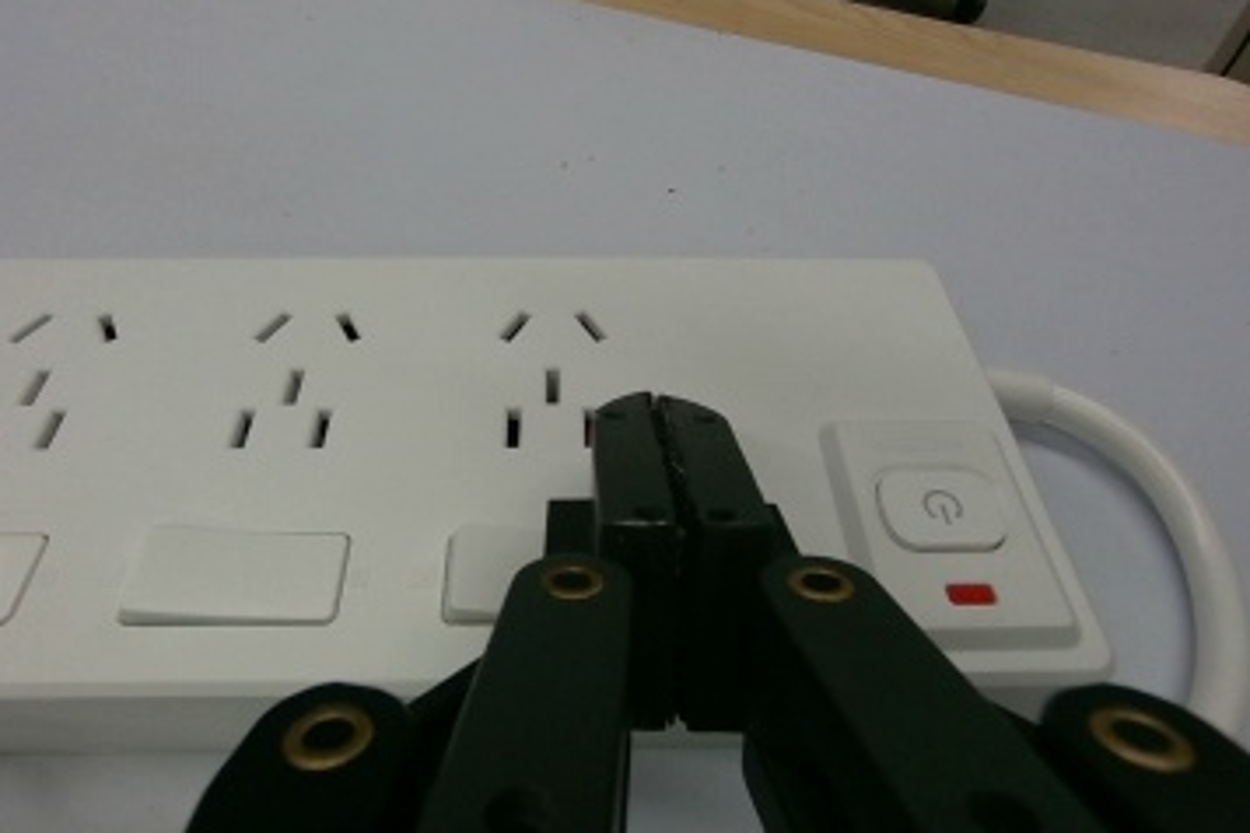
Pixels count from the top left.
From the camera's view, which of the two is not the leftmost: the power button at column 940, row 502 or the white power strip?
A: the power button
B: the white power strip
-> A: the power button
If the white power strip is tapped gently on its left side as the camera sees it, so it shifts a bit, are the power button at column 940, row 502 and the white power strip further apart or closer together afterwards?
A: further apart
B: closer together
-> B: closer together
